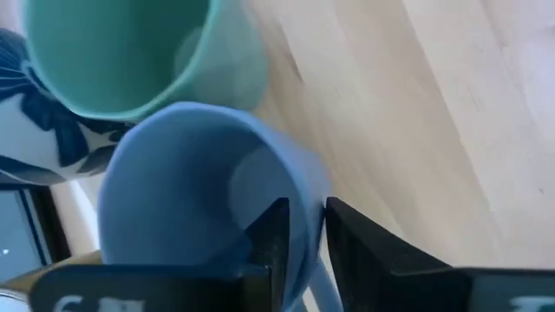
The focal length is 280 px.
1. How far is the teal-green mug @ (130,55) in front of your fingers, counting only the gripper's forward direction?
6.9cm or so.
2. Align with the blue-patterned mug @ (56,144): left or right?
My answer: left.
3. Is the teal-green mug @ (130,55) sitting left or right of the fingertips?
left
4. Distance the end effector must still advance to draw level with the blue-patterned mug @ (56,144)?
Estimated 3.4cm.
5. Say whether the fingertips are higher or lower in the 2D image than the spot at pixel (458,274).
In the 2D image, the fingertips appear higher than the spot at pixel (458,274).
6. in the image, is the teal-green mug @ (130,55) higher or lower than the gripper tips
The teal-green mug @ (130,55) is higher in the image.
